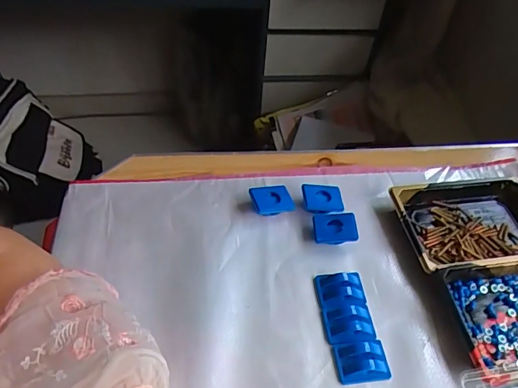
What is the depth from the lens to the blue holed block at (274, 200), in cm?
47.6
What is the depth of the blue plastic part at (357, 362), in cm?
37.6
